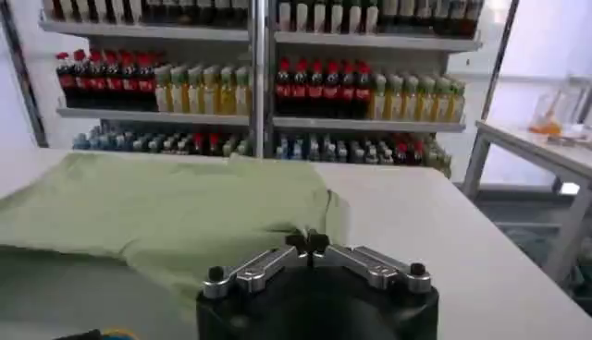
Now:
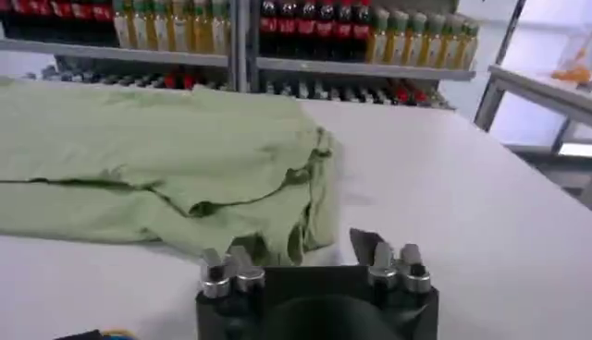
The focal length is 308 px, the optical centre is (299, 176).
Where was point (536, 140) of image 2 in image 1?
[537, 180]
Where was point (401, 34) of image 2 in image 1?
[398, 95]
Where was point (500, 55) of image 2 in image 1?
[485, 110]
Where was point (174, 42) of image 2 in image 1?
[203, 106]
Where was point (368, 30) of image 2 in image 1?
[368, 93]
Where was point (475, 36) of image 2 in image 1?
[462, 94]
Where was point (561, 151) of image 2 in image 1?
[562, 190]
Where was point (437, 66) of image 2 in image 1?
[431, 121]
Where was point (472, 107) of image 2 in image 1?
[466, 154]
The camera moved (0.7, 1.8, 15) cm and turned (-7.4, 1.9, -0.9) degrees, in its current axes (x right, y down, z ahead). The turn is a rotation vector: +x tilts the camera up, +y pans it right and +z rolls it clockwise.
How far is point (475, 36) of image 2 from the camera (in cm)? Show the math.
Same point in image 1: (462, 94)
Lens distortion: small
With the camera's turn undone = (462, 94) rotated by (7.4, -1.9, 0.9) degrees = (457, 54)
Parallax in x = 457 - 475 = -18 px
Pixels from centre = 457 - 299 = 158 px
Depth = (focal length · move right - pixels from centre · move ahead) / parallax = (308 · 0.7 - 158 · 15) / (-18) = (215.6 - 2370) / (-18) = -2154.4 / (-18) = 119.7 cm
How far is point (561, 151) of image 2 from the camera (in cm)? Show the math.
Same point in image 1: (562, 190)
Lens distortion: small
With the camera's turn undone = (562, 190) rotated by (7.4, -1.9, 0.9) degrees = (545, 154)
Parallax in x = 545 - 561 = -16 px
Pixels from centre = 545 - 299 = 246 px
Depth = (focal length · move right - pixels from centre · move ahead) / parallax = (308 · 0.7 - 246 · 15) / (-16) = (215.6 - 3690) / (-16) = -3474.4 / (-16) = 217.2 cm
